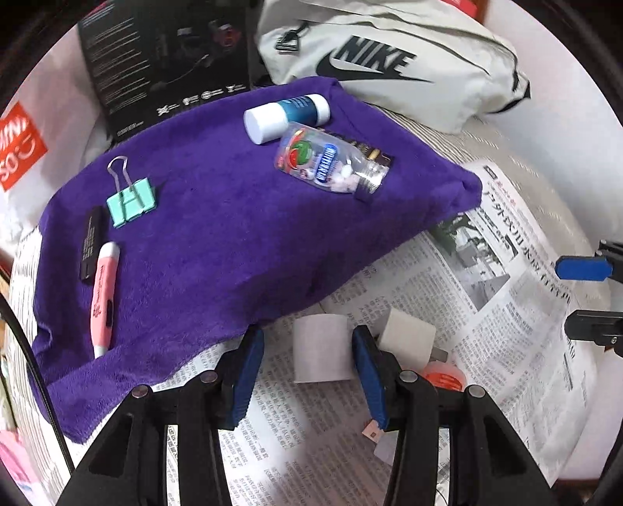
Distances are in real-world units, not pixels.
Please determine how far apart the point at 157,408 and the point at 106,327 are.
88 mm.
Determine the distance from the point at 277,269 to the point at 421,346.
79 mm.
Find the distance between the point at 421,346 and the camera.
104 mm.
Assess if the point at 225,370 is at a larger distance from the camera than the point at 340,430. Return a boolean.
False
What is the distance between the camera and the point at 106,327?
109 mm.
